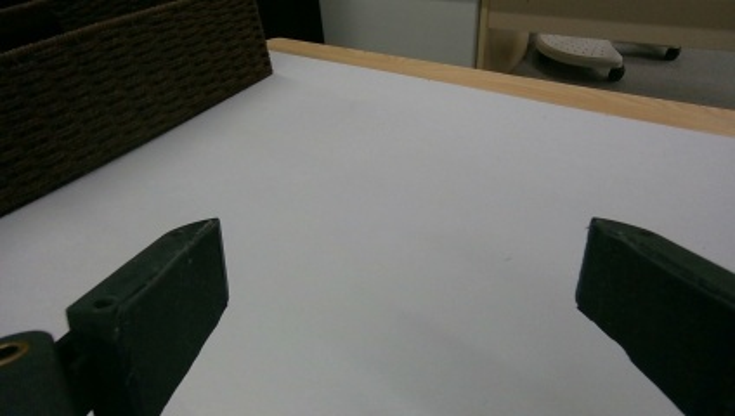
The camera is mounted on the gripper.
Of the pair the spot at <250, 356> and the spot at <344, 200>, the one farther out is the spot at <344, 200>.
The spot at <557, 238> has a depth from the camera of 26.0 centimeters.
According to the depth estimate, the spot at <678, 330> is 7.0 centimeters from the camera.
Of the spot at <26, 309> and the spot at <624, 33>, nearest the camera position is the spot at <26, 309>.
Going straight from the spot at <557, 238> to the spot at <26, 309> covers 37.7 centimeters.
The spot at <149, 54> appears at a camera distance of 40.2 centimeters.
